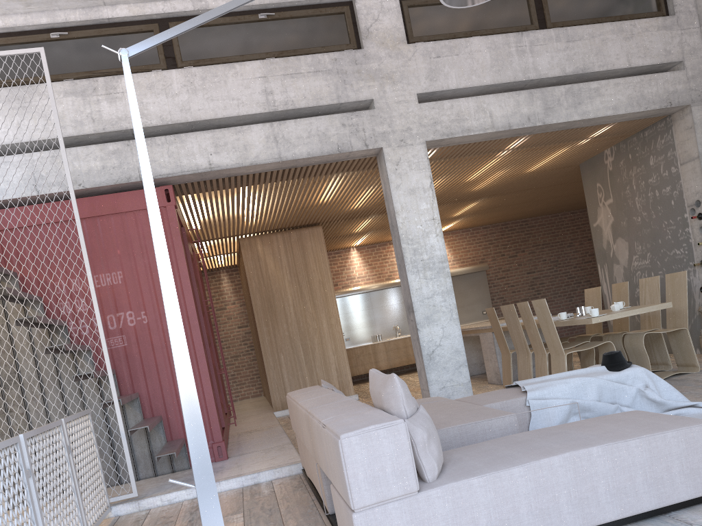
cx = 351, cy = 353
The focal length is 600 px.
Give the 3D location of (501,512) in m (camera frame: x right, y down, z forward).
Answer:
(0.73, 0.77, 2.90)

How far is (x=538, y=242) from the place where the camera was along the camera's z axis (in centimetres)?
1583

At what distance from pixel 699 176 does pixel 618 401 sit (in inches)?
173

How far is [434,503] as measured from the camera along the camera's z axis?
2835 millimetres

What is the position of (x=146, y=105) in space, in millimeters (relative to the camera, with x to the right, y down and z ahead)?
(-2195, -2667, 6449)

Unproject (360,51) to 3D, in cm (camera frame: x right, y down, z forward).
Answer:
(11, -346, 688)

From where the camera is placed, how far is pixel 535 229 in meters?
15.8

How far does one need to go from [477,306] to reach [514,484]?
12.5 m

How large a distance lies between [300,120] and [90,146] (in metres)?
2.26

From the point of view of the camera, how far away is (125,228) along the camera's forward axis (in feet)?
21.4

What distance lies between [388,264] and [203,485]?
41.5 ft

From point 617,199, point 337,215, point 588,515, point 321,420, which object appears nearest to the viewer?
point 588,515

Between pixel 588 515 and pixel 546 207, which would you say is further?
pixel 546 207

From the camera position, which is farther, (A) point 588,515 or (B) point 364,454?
(A) point 588,515

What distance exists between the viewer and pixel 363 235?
1322cm

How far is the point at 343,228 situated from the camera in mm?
11847

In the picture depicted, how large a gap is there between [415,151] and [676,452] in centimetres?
494

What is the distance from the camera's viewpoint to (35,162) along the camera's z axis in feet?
20.5

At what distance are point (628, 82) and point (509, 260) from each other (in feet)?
27.1

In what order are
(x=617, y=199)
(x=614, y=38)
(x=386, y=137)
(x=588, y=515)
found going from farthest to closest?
(x=617, y=199), (x=614, y=38), (x=386, y=137), (x=588, y=515)

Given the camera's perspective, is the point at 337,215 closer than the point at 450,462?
No

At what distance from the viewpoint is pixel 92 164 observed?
20.8ft

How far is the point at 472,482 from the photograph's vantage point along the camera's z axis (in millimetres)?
2872
